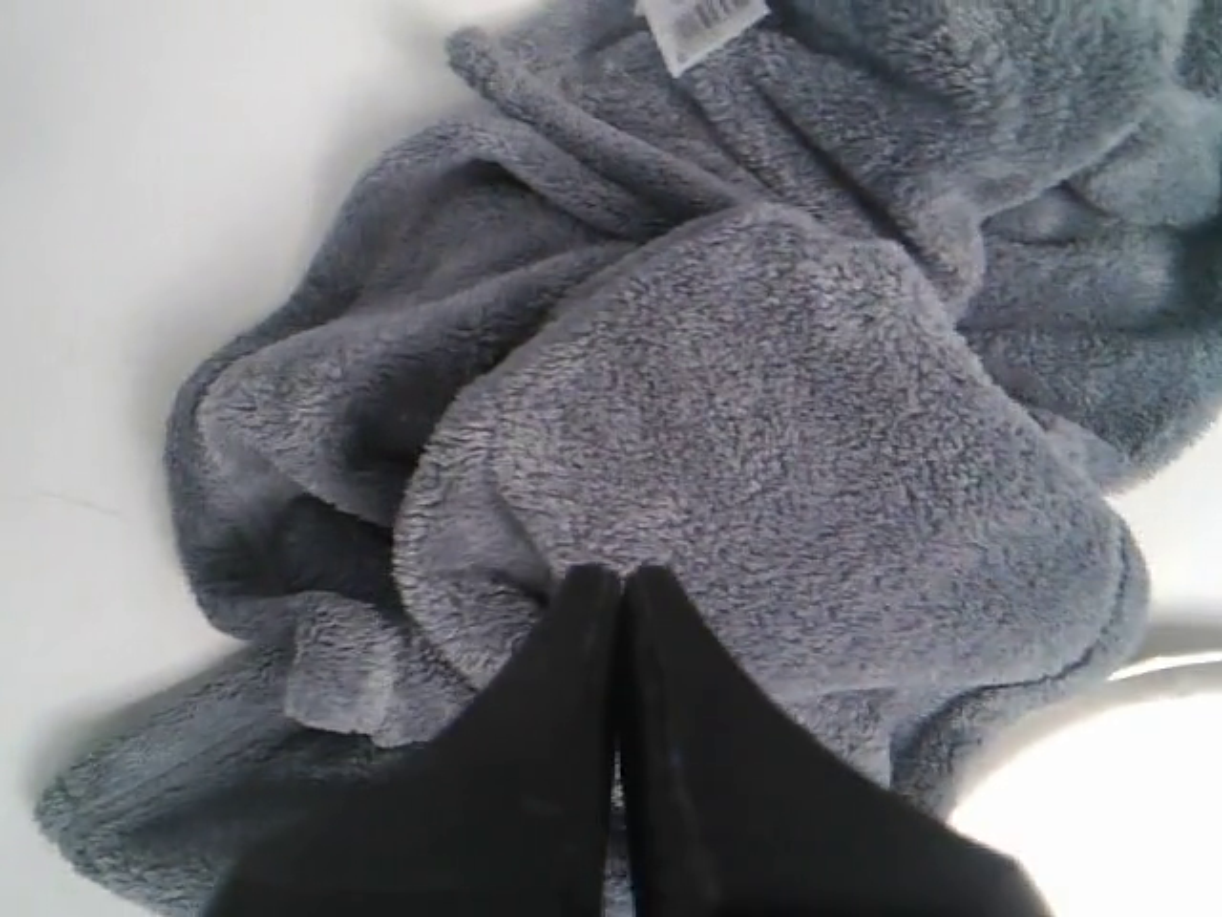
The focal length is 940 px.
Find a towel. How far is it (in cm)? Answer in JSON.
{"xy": [764, 423], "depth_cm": 20.6}
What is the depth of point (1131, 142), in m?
0.259
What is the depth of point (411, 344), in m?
0.242
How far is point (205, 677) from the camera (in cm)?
28.2
